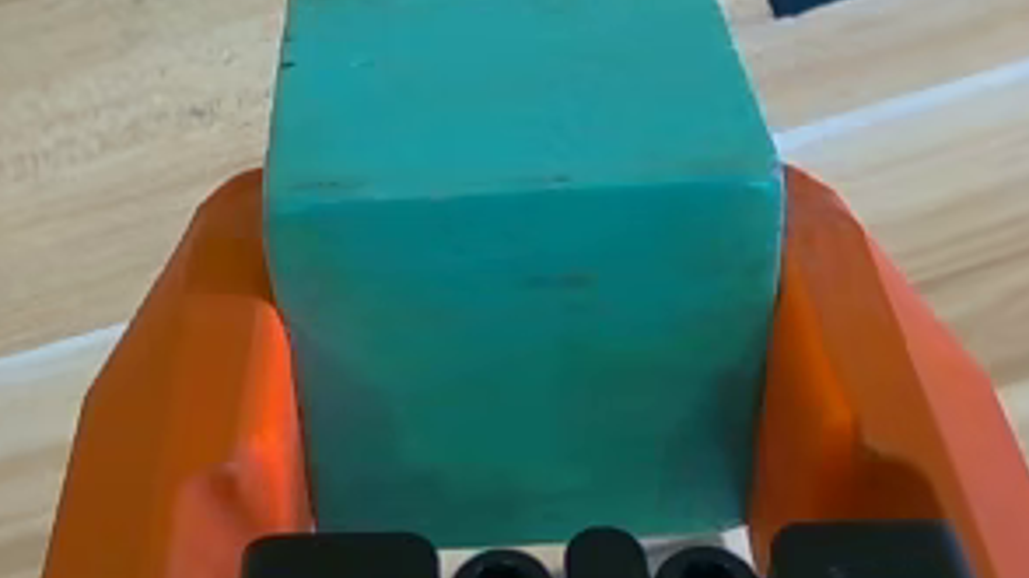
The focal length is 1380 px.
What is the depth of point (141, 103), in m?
0.269
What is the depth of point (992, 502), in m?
0.092
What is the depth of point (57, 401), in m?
0.308
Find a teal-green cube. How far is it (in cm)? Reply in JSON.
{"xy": [519, 145], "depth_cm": 11.0}
